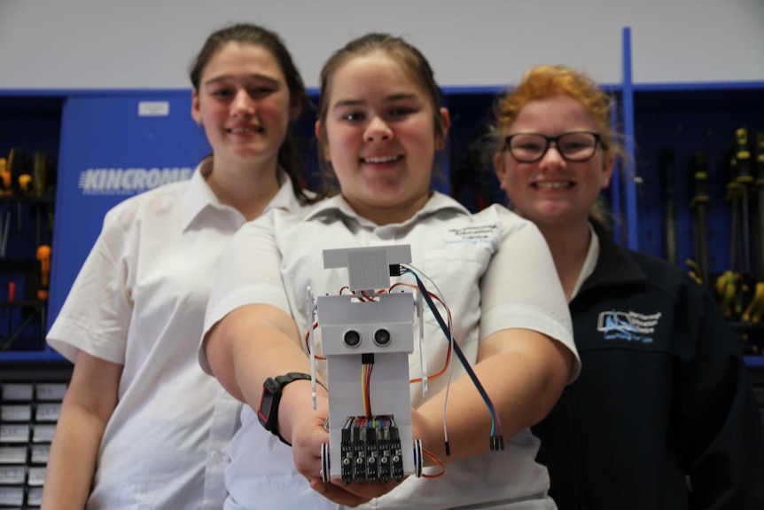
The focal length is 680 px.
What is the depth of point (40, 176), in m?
2.557
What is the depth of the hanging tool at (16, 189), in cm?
253.5
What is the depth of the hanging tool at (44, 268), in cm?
248.4
